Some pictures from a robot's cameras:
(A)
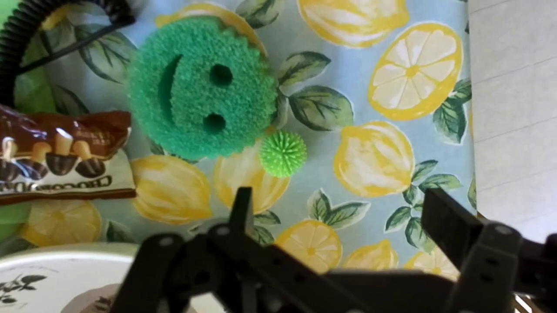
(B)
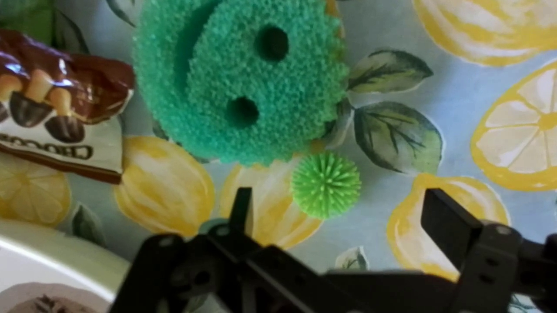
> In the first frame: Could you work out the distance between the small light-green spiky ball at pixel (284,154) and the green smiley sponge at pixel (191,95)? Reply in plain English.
Measured in 3D, the distance from the small light-green spiky ball at pixel (284,154) to the green smiley sponge at pixel (191,95) is 8.0 cm.
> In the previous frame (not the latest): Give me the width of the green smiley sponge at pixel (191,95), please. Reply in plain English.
The estimated width of the green smiley sponge at pixel (191,95) is 9.6 cm.
